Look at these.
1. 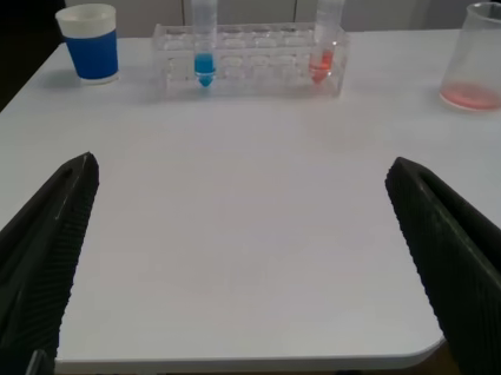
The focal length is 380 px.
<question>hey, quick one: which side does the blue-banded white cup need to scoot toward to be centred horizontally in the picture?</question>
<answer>Right.</answer>
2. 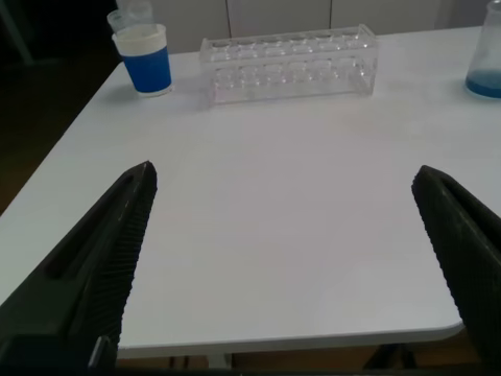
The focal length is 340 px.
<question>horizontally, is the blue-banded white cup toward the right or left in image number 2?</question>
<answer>Left.</answer>
